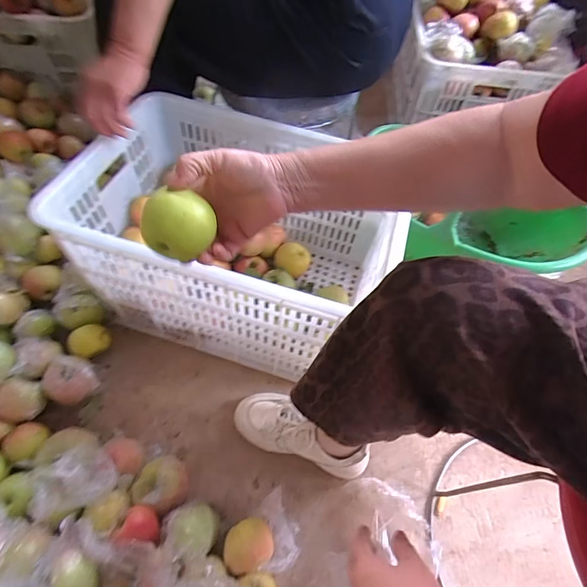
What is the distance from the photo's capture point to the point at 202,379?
0.698 m

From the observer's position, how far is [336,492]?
61.2cm

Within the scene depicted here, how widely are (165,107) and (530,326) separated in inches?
26.44

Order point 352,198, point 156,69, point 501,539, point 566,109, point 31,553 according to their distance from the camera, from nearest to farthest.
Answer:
point 566,109 → point 352,198 → point 31,553 → point 501,539 → point 156,69

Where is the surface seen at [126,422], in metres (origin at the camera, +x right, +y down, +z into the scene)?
(-0.298, 0.230, 0.649)

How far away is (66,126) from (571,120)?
1046 millimetres

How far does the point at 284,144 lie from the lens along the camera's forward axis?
26.28 inches

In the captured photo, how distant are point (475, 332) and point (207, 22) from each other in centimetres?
59.9

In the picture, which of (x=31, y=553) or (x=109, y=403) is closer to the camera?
(x=31, y=553)

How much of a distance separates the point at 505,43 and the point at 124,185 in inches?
36.56

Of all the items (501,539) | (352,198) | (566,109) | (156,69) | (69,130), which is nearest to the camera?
(566,109)

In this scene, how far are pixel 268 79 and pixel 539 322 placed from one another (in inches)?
22.99

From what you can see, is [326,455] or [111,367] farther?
[111,367]

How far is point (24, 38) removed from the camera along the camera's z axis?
819 millimetres

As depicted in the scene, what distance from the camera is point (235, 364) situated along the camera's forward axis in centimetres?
71.8

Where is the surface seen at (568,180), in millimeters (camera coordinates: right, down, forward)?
(198, -82, 261)

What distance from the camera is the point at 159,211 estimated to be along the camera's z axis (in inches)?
11.83

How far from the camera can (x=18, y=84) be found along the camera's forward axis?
2.868 feet

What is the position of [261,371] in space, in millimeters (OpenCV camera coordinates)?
(-63, 153, 712)

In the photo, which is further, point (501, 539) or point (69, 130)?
point (69, 130)

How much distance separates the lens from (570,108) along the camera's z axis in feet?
0.792

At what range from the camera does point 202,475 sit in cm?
61.8

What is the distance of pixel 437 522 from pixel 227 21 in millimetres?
878
